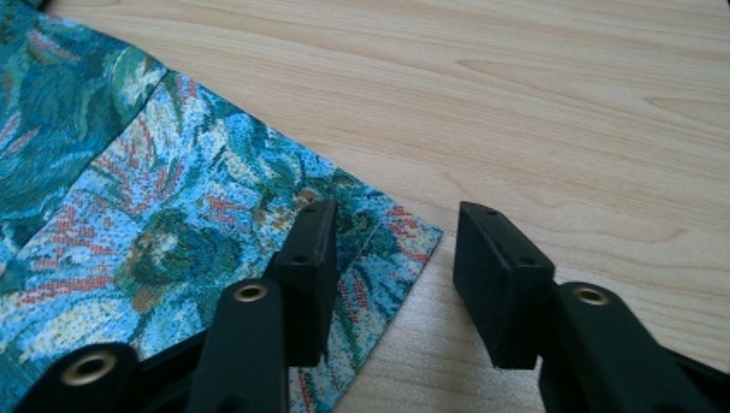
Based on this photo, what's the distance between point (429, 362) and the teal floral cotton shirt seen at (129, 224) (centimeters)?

Approx. 9.8 cm

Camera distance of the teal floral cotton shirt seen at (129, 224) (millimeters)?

Approx. 116 mm

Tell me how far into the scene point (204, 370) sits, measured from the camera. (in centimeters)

Approx. 5.0 cm

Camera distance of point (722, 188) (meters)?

Approx. 0.124 m

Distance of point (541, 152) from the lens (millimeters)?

Approx. 134 mm

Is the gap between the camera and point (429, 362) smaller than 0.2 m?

Yes

